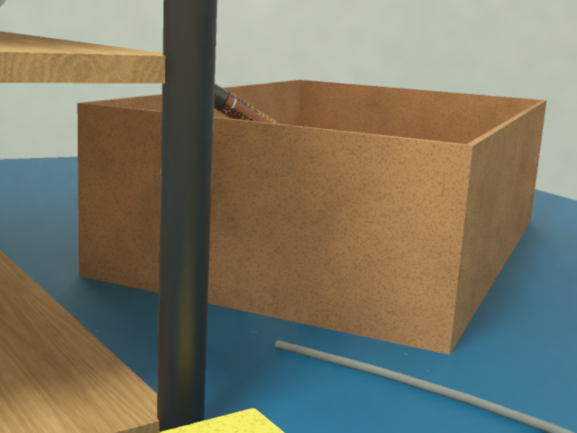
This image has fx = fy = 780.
Q: So how far away from us is the spot at pixel (x=433, y=245) in this picture? [centimetres] A rough figure will do.
A: I'd estimate 44cm.
Q: Please tell me the depth of the spot at pixel (x=229, y=424) as seen from the camera. [centimetres] A rough figure will do.
A: It's about 30cm away.
Q: Give the depth of the spot at pixel (x=321, y=316) relative to the camera. [centimetres] A rough figure will do.
A: Looks like 47cm.
Q: What is the Euclidean distance between the spot at pixel (x=17, y=315) and the spot at pixel (x=47, y=276)? [centimetres] A rough figure will do.
A: approx 10cm
Q: Please tell me the depth of the spot at pixel (x=47, y=276) as seen from the camera. [centimetres] A rough figure will do.
A: The spot at pixel (x=47, y=276) sits about 54cm away.
